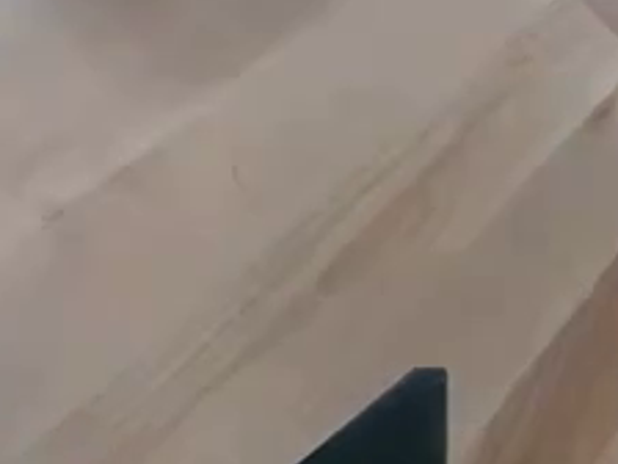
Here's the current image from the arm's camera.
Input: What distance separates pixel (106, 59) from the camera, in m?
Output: About 0.30 meters.
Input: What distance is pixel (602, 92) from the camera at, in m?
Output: About 0.35 meters.
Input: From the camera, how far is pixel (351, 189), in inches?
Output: About 12 inches.
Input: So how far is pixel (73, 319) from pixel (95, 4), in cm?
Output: About 11 centimeters.
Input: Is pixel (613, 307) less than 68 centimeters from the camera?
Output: Yes.
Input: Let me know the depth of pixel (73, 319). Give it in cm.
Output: About 26 centimeters.
